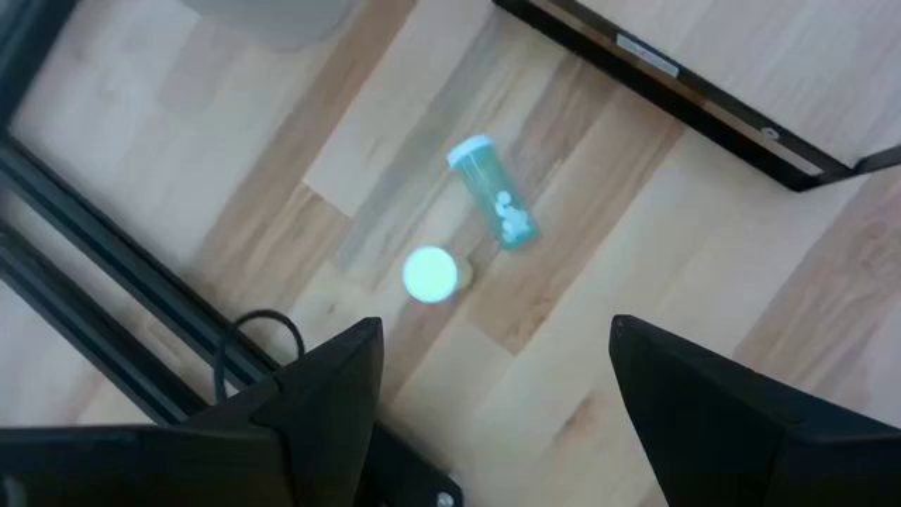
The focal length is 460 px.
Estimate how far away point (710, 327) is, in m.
0.245
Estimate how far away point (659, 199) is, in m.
0.251
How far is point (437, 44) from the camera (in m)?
0.277
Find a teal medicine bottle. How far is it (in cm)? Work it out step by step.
Location: (496, 193)
Edges: (464, 140), (519, 246)
Size in pixels = √((519 − 464)² + (246 − 140)²) = 119 px
Physical size ≈ 6.6 cm
Distance from the camera = focal length × physical size ÷ size in pixels = 460 × 6.6 ÷ 119 = 25.5 cm
